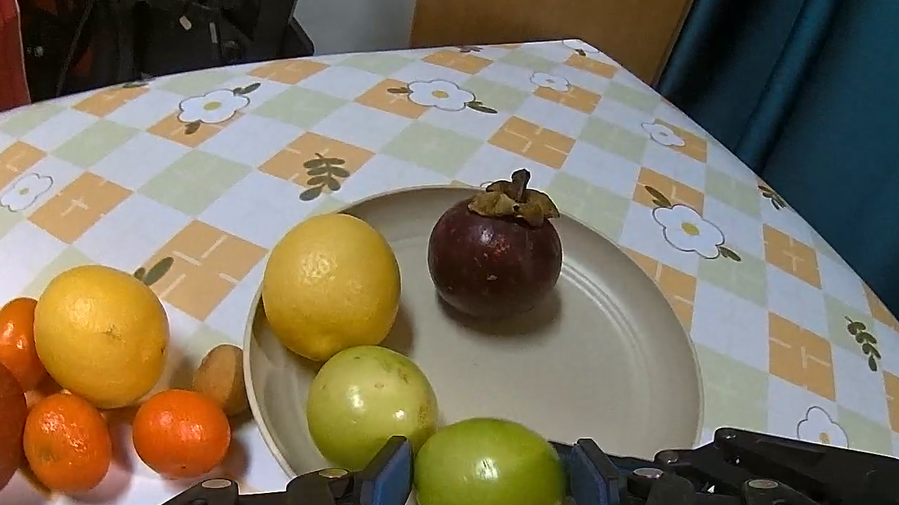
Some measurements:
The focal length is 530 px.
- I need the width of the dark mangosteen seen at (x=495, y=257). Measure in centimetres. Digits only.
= 5.8
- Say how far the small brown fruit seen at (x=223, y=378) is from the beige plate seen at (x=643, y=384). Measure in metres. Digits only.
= 0.182
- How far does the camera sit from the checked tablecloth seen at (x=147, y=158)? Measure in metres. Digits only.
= 0.280
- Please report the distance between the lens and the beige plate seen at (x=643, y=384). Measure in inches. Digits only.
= 9.5
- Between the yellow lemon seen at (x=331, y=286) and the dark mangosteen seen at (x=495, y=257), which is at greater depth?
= dark mangosteen
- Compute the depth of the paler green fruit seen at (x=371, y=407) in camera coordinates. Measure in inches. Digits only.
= 6.5
